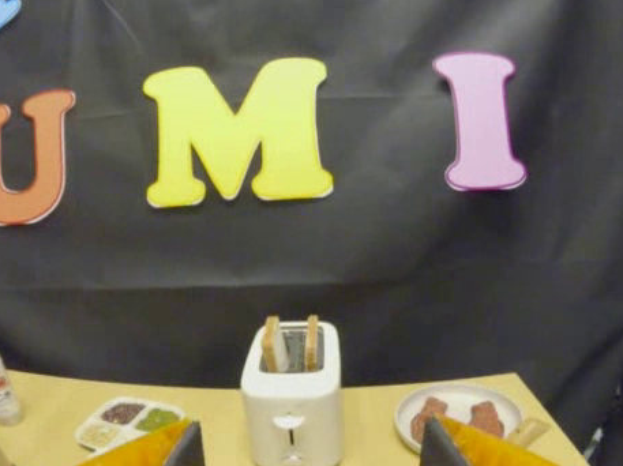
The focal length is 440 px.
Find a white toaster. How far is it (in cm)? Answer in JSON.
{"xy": [292, 399], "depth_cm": 50.5}
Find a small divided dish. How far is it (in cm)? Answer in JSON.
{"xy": [128, 416], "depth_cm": 65.8}
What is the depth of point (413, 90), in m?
0.793
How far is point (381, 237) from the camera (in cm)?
84.3
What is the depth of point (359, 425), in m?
0.653
